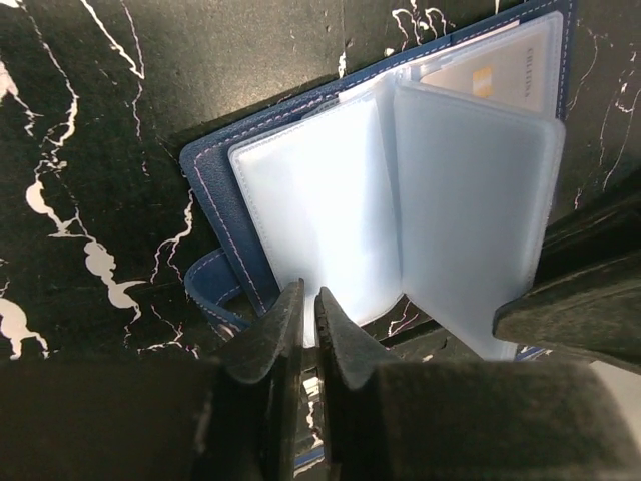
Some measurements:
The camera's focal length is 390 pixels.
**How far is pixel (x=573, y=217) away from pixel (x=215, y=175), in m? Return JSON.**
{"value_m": 0.112}

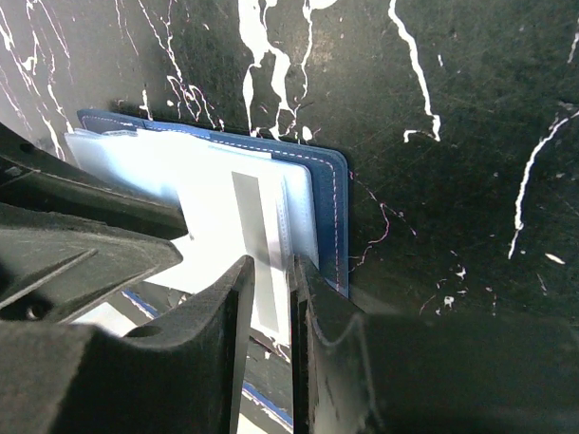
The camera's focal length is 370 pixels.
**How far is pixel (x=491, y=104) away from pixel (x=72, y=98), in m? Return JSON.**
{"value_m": 0.220}

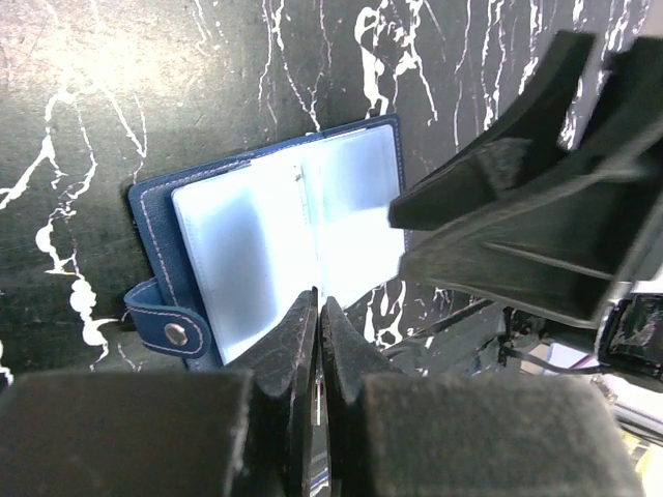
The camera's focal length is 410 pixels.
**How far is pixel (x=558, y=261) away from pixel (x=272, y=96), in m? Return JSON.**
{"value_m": 0.143}

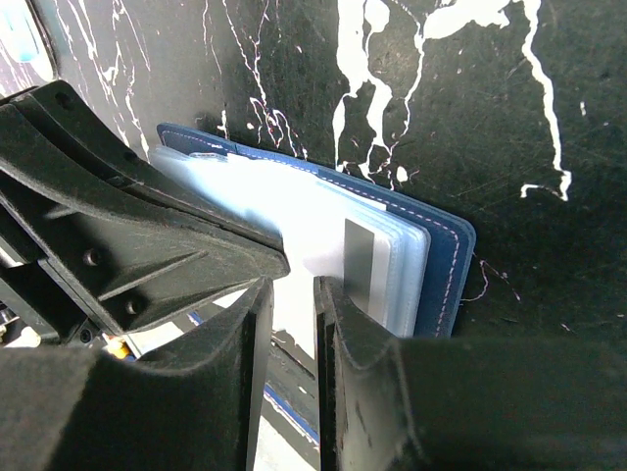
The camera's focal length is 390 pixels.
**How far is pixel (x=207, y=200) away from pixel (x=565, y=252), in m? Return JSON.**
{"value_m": 0.140}

